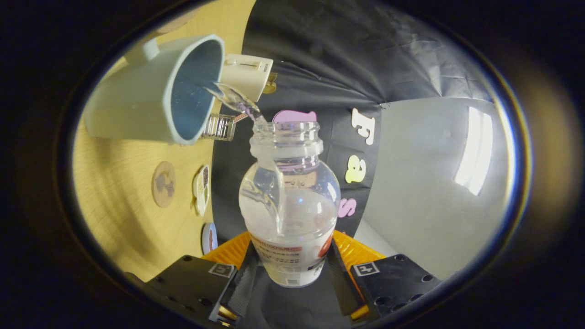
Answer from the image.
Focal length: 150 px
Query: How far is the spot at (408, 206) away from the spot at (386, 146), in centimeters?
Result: 71.0cm
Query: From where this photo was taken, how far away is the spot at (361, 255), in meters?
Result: 0.083m
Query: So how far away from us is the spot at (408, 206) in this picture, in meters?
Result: 1.059m
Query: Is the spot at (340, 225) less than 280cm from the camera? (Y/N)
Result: Y
